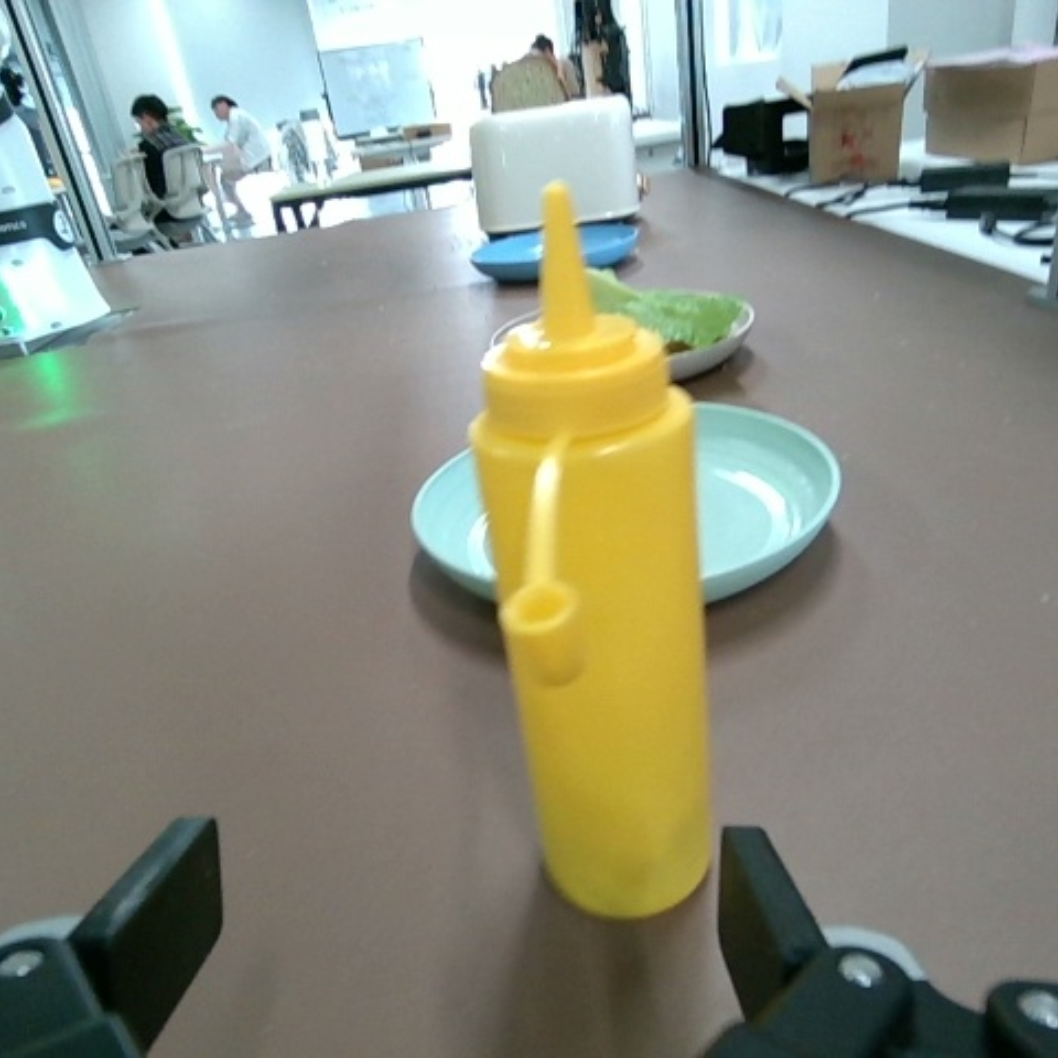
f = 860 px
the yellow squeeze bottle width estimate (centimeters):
4
